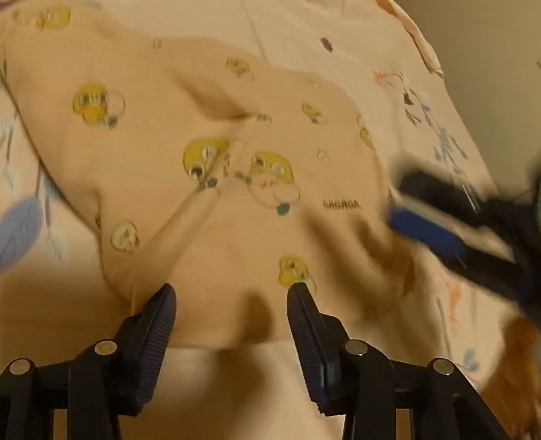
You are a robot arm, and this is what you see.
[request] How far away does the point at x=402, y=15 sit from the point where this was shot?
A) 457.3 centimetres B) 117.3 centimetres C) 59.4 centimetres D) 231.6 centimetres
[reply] C) 59.4 centimetres
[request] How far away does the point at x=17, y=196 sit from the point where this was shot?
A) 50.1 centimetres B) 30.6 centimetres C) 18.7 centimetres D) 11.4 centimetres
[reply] D) 11.4 centimetres
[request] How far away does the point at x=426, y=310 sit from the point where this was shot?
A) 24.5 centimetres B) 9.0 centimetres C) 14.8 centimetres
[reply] A) 24.5 centimetres
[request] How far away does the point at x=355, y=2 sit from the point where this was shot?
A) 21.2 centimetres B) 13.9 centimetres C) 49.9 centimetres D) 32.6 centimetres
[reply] C) 49.9 centimetres
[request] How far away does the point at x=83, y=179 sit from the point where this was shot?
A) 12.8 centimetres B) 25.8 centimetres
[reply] A) 12.8 centimetres
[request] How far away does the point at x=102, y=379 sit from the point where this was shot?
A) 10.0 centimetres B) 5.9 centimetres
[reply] B) 5.9 centimetres
